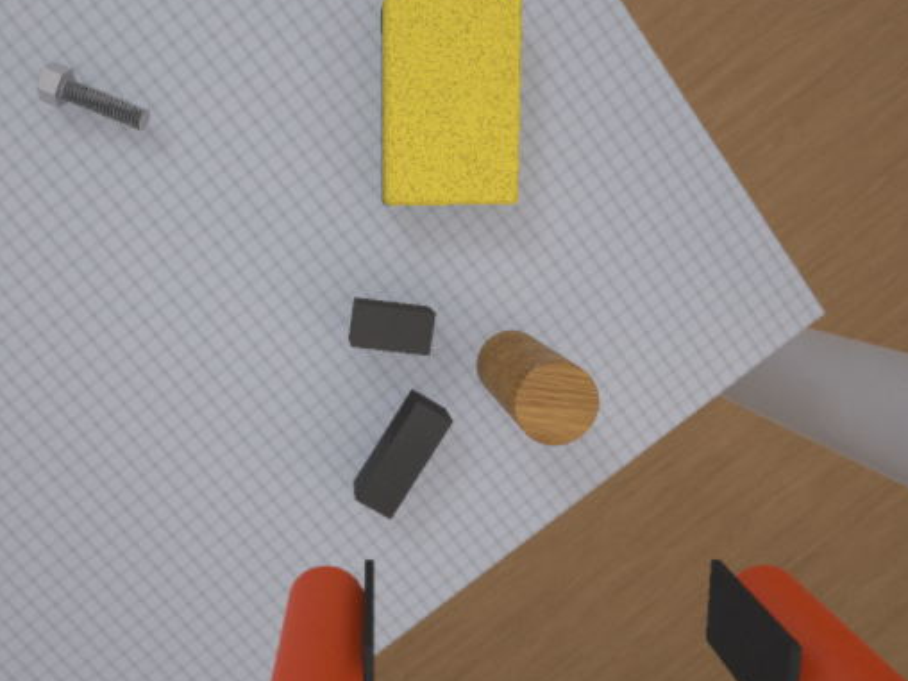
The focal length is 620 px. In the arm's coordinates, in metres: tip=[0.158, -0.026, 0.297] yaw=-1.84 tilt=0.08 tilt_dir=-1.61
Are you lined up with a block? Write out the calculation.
Block: pixel (392, 326)
Where the gripper would land: (392, 330)
Offset right in the image: about -0.001 m
Offset up in the image: about 0.003 m
Image right, in the arm's axes = (cos(yaw), sin(yaw)) = (cos(-1.84), sin(-1.84)) = (-0.266, -0.964)
Image up, in the arm's axes = (-sin(yaw), cos(yaw)) = (0.964, -0.266)
Move = offset right * image right + offset up * image up = -0.001 * (-0.266, -0.964) + 0.003 * (0.964, -0.266) = (0.003, 0.000) m
Target = tip + move = (0.158, -0.026) + (0.003, 0.000) = (0.161, -0.026) m
Length of the move = sqrt(0.003^2 + 0.000^2) = 0.003 m
Lined up (within 0.02 m)? 0.003 < 0.02, so yes
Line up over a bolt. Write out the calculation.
Bolt: pixel (68, 90)
Where the gripper would land: (392, 330)
Offset right in the image: about -0.165 m
Offset up in the image: about 0.127 m
Image right, in the arm's axes = (cos(yaw), sin(yaw)) = (cos(-1.84), sin(-1.84)) = (-0.266, -0.964)
Image up, in the arm's axes = (-sin(yaw), cos(yaw)) = (0.964, -0.266)
Move = offset right * image right + offset up * image up = -0.165 * (-0.266, -0.964) + 0.127 * (0.964, -0.266) = (0.166, 0.125) m
Target = tip + move = (0.158, -0.026) + (0.166, 0.125) = (0.324, 0.099) m
Length of the move = sqrt(0.166^2 + 0.125^2) = 0.208 m
Lined up before moving (within 0.02 m)? 0.208 >= 0.02, so no
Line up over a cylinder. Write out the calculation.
Cylinder: pixel (538, 386)
Where the gripper would land: (392, 330)
Offset right in the image: about 0.063 m
Offset up in the image: about -0.018 m
Image right, in the arm's axes = (cos(yaw), sin(yaw)) = (cos(-1.84), sin(-1.84)) = (-0.266, -0.964)
Image up, in the arm's axes = (-sin(yaw), cos(yaw)) = (0.964, -0.266)
Move = offset right * image right + offset up * image up = 0.063 * (-0.266, -0.964) + (-0.018) * (0.964, -0.266) = (-0.034, -0.056) m
Target = tip + move = (0.158, -0.026) + (-0.034, -0.056) = (0.124, -0.082) m
Length of the move = sqrt((-0.034)^2 + (-0.056)^2) = 0.066 m
Lined up before moving (within 0.02 m)? 0.066 >= 0.02, so no
